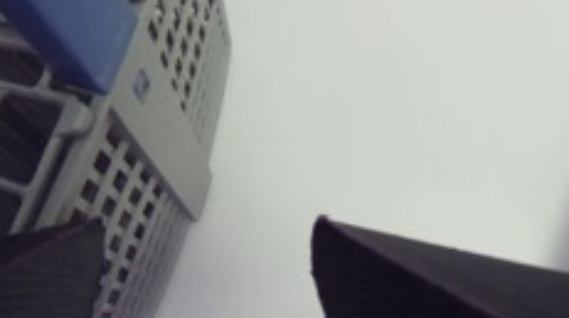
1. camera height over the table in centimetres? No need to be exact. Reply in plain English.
It's 21 cm up.
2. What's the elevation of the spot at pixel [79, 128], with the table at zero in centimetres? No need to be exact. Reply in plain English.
Its height is 11 cm.
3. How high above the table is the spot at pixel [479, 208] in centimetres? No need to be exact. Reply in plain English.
Its height is 0 cm.
